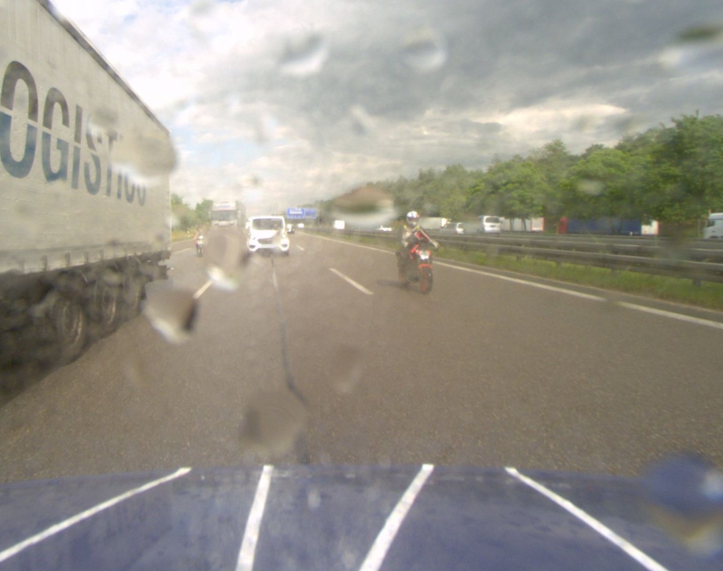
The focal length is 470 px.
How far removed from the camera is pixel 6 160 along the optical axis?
3.41 metres

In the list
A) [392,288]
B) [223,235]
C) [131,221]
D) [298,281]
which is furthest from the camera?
[223,235]

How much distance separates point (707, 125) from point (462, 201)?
1429 inches

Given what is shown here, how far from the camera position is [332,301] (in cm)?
998

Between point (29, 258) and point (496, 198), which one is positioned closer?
point (29, 258)

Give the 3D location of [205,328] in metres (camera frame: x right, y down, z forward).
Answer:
(-2.57, 0.72, 7.44)

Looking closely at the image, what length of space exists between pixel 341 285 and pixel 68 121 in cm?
848

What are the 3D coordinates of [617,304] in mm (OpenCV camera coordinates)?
(4882, 308, 10704)

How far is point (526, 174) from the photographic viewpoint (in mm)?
74278

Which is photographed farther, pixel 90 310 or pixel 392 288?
pixel 392 288

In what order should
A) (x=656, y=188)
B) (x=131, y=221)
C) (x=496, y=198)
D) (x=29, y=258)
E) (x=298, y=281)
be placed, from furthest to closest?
(x=496, y=198) → (x=656, y=188) → (x=298, y=281) → (x=131, y=221) → (x=29, y=258)

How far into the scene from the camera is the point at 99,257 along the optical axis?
5.75 meters

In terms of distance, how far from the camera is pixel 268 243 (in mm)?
21566

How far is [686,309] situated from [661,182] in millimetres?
45471

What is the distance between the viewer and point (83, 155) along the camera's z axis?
16.3 feet

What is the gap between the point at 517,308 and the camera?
30.9 feet

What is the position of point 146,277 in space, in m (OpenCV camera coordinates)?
(-4.27, -0.11, 8.70)

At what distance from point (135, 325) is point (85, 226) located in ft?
9.33

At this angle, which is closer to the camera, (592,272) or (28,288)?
(28,288)

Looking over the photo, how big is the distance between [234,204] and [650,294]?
36.0 metres

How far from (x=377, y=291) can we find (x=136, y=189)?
6022mm

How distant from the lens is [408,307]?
9.51m

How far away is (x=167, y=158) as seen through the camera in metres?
9.86
